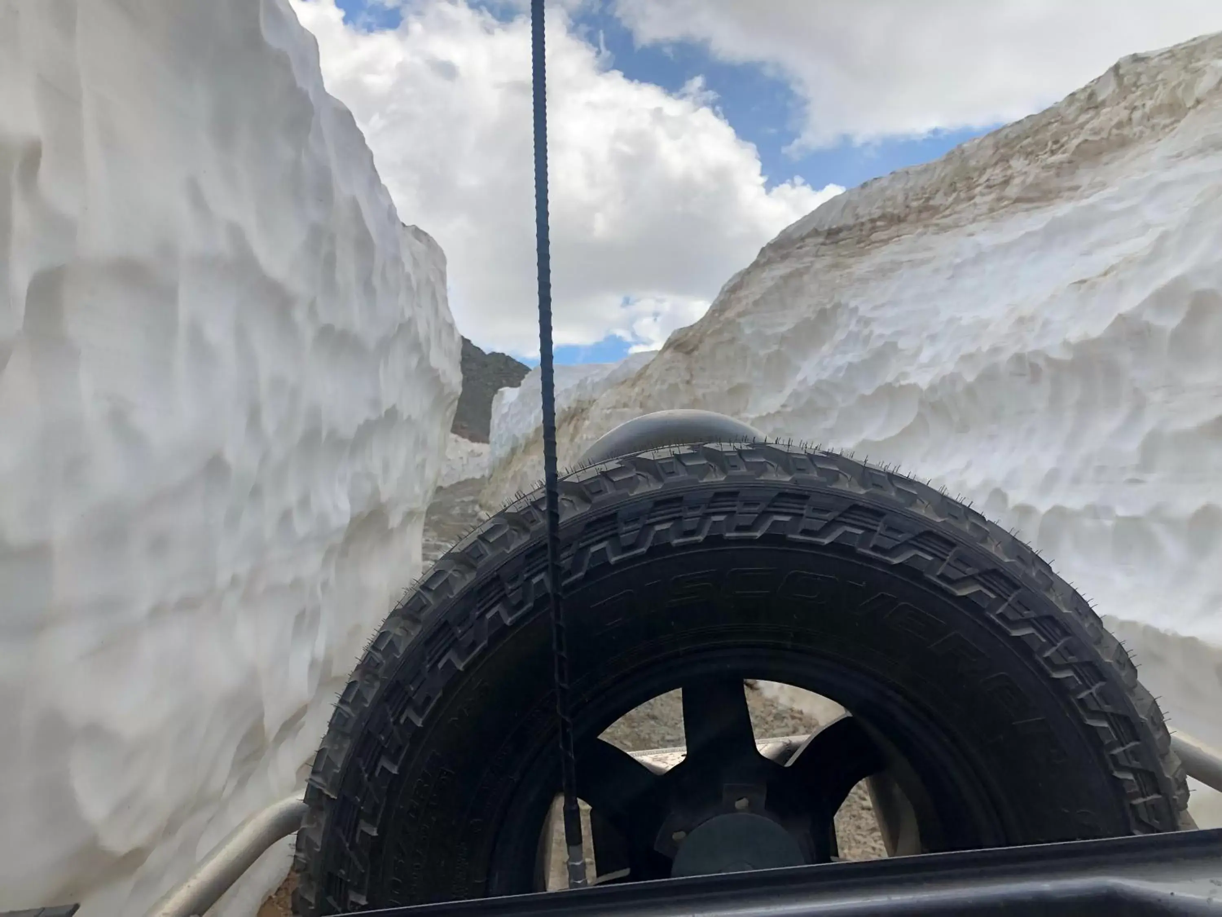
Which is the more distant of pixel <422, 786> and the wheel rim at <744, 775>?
The farther one is the wheel rim at <744, 775>.
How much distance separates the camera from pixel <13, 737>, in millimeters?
Roughly 939 mm from the viewpoint.
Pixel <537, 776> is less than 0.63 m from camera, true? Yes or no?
no
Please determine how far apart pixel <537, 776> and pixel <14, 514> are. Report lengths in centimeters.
54.5 cm or so.
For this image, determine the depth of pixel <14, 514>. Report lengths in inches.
37.0 in.
